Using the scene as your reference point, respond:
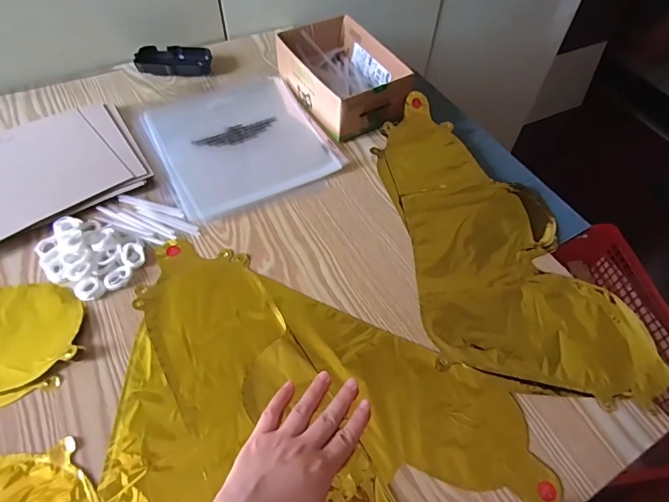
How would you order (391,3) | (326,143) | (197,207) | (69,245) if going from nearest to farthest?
(69,245)
(197,207)
(326,143)
(391,3)

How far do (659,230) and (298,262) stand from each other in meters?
1.883

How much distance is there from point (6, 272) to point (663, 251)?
2.153 metres

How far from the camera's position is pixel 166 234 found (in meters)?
0.509

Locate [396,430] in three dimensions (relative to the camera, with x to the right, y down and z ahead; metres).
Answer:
(0.056, 0.162, 0.393)

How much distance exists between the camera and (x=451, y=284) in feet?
1.578

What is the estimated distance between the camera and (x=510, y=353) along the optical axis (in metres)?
0.437

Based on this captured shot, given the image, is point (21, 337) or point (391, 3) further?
point (391, 3)

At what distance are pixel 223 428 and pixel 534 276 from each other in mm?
364

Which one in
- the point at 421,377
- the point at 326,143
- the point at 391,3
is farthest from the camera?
the point at 391,3

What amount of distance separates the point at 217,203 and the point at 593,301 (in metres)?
0.451

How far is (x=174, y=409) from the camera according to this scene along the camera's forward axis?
40.0 centimetres

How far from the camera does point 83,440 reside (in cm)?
38.7

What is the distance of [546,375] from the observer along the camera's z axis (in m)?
0.424

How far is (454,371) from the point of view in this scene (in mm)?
426

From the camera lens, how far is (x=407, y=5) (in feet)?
2.901

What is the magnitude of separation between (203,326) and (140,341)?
6.1 cm

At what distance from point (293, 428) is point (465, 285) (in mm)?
239

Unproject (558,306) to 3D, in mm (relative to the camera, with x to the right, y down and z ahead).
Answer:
(245, 61, 468)

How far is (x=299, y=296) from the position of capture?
47.1 cm

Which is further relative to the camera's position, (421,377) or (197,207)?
(197,207)

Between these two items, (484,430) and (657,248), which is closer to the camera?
(484,430)

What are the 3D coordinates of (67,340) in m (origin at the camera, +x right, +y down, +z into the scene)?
(-0.258, 0.087, 0.434)
